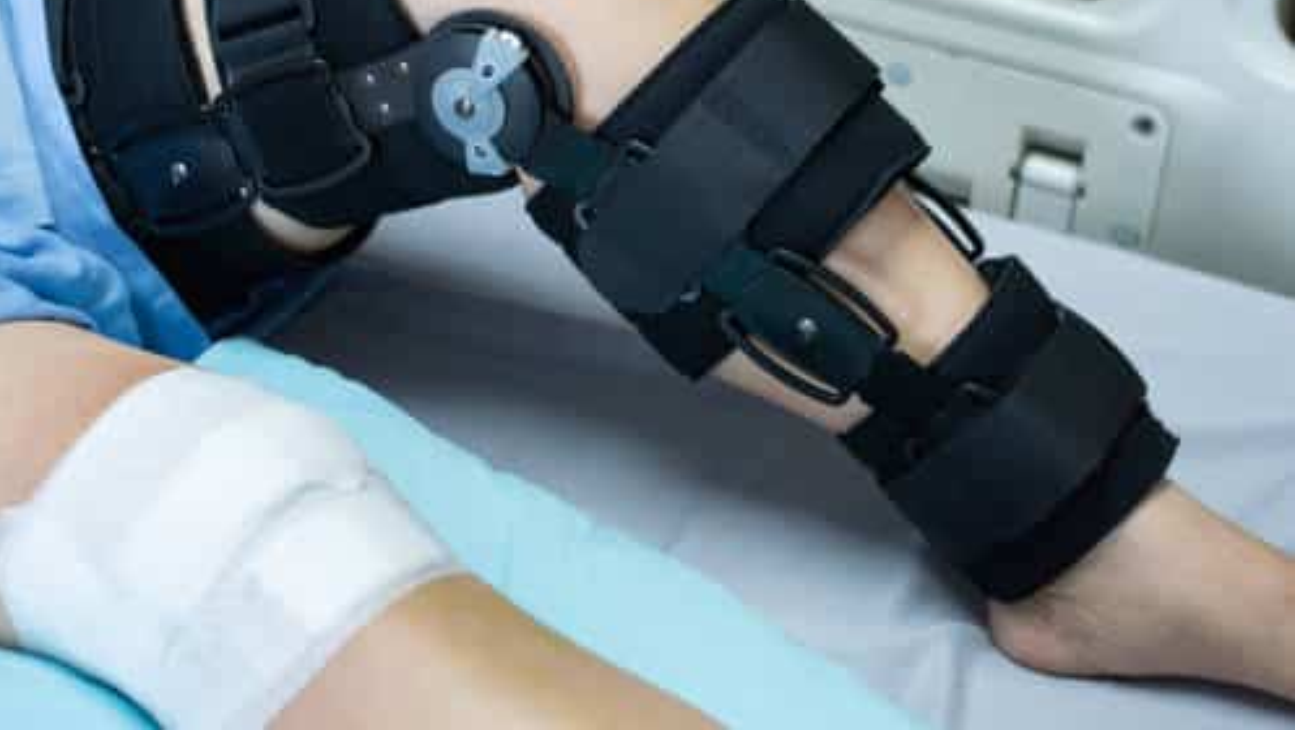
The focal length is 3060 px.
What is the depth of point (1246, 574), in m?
1.230
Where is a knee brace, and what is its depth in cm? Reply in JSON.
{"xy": [644, 196], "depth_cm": 121.3}
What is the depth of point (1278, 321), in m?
1.414
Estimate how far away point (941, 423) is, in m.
1.226
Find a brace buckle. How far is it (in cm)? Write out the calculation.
Position in the image: (835, 295)
Opposite edges: (736, 348), (876, 306)
Size in pixels = sqrt((876 - 736)^2 + (348 - 306)^2) = 146 px
Physical size ≈ 5.8 cm
Distance from the camera = focal length * physical size / size in pixels = 3060 * 5.8 / 146 = 121.6 cm
